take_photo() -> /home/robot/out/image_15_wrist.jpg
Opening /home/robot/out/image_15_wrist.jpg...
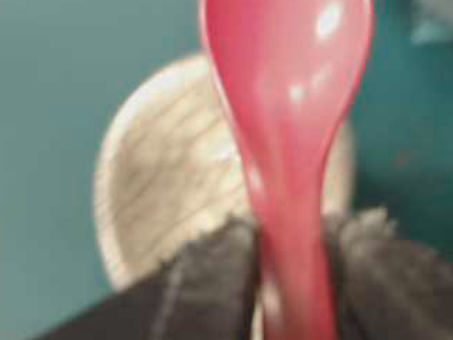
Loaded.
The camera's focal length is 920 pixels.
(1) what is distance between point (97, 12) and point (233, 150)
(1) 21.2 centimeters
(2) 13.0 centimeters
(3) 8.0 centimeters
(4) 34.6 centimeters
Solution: (3)
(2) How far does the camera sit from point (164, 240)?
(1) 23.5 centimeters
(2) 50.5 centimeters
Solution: (1)
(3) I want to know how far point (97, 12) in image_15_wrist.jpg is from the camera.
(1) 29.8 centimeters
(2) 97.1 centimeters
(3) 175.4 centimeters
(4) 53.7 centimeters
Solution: (1)
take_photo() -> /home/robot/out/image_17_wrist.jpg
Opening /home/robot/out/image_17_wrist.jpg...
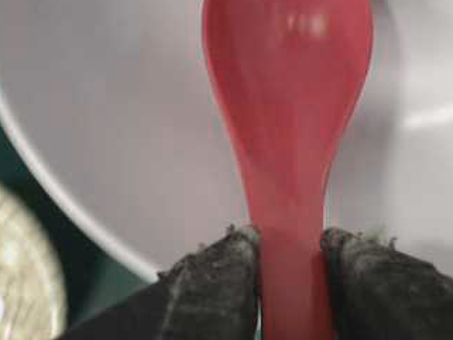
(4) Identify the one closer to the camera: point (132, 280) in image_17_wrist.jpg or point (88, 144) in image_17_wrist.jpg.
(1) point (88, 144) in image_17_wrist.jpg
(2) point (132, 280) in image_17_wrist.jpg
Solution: (1)
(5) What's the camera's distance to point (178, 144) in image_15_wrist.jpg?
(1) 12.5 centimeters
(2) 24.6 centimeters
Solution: (2)
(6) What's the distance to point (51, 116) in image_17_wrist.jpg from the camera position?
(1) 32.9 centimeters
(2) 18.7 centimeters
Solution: (2)
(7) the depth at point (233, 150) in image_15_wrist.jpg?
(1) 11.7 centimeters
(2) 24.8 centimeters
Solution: (2)
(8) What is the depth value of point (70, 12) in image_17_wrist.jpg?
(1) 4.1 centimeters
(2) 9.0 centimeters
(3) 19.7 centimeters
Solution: (3)
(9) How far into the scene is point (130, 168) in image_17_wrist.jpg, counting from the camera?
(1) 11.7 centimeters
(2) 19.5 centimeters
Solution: (2)
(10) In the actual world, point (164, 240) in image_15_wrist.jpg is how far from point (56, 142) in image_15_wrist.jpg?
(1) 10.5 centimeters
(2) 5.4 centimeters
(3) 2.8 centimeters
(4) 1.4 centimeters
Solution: (2)
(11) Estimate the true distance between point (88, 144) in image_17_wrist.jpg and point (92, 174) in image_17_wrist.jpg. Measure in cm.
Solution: 0.7 centimeters
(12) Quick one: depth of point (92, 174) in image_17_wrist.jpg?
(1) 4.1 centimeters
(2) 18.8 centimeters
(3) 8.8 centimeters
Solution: (2)
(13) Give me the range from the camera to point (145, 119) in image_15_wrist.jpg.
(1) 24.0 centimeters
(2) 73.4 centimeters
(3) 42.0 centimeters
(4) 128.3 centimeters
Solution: (1)
